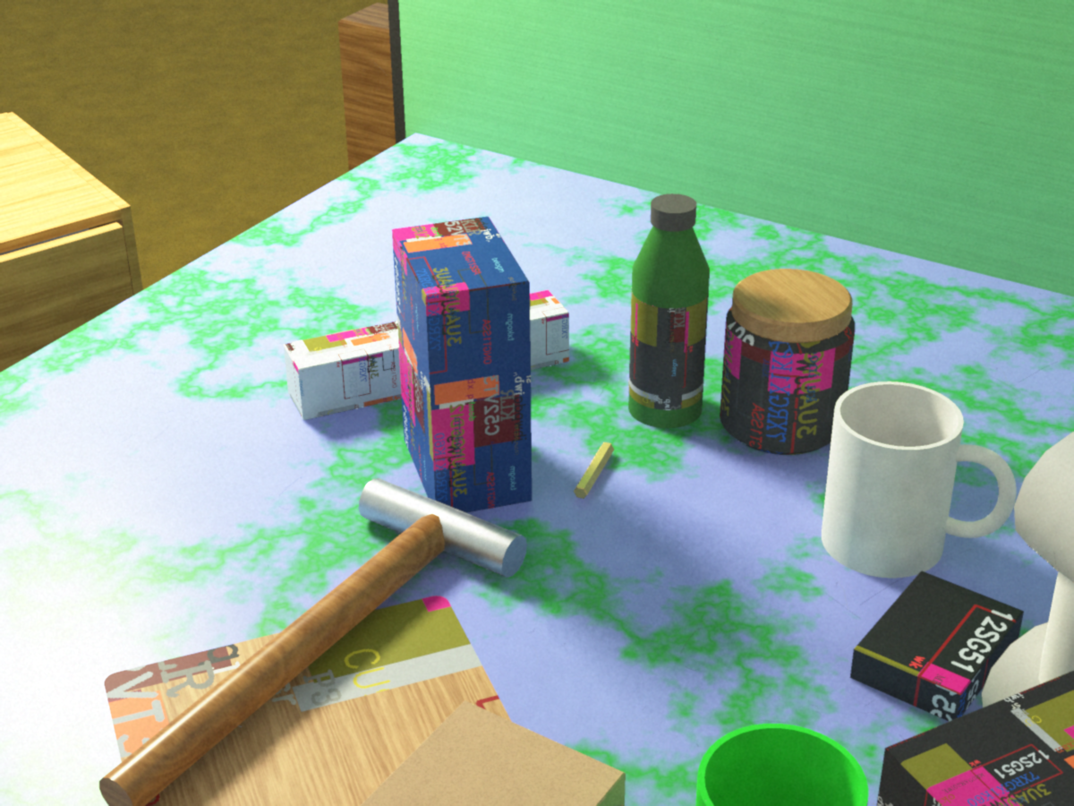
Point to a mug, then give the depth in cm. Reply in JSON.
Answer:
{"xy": [900, 484], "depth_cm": 94.8}

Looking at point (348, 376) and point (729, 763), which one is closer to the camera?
point (729, 763)

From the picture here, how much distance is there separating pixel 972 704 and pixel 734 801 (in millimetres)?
209

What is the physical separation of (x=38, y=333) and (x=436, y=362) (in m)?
0.75

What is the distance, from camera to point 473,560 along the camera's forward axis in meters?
0.99

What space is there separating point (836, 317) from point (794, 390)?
5.5cm

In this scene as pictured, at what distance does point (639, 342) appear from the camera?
1.10 meters

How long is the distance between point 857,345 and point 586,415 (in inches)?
8.93

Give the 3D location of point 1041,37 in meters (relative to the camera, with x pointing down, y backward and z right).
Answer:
(-0.270, -1.202, 0.372)

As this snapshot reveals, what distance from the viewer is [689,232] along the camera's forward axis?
1066mm

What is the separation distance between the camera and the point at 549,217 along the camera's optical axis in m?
1.41

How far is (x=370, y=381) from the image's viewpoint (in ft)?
3.75

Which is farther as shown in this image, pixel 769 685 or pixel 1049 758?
pixel 769 685

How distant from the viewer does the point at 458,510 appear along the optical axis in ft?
3.29

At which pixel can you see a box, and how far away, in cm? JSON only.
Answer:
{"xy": [936, 646], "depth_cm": 89.7}

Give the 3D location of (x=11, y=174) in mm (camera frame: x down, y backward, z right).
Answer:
(-235, -1672, -540)

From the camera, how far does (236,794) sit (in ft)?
2.75

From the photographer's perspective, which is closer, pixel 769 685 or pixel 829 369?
pixel 769 685

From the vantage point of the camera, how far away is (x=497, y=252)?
1.00 metres
